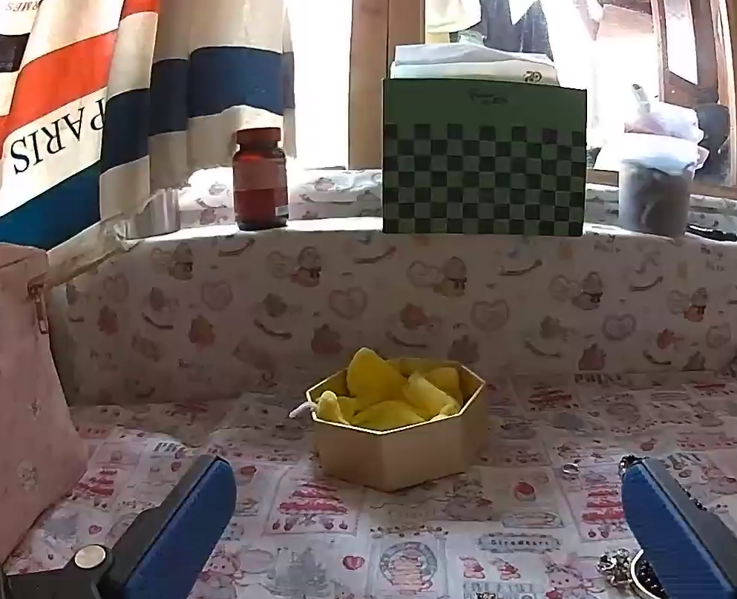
Need depth of the spot at pixel <545, 241> from the camera. In meters, please. No need to be exact. -> roughly 0.39 meters
Looking at this photo, is the spot at pixel <244, 325> farther from the camera than the spot at pixel <38, 320>? Yes or no? -> yes
Does the spot at pixel <224, 433> lie beyond 0.15 meters of the camera? Yes or no? -> yes
is the spot at pixel <194, 245> behind the spot at pixel <108, 152> depth-wise
Yes or no? -> yes
what is distance between the spot at pixel <108, 152> and the spot at pixel <224, 433>
In meters, please. No need to be exact. -> roughly 0.26 meters
What's the depth to the spot at pixel <591, 435> (meters)? No need to be exact. -> roughly 0.31 meters
What's the as-the-crow-flies distance from the spot at pixel <545, 241> to the spot at pixel <591, 435> (meters)? No need to be exact. -> roughly 0.18 meters
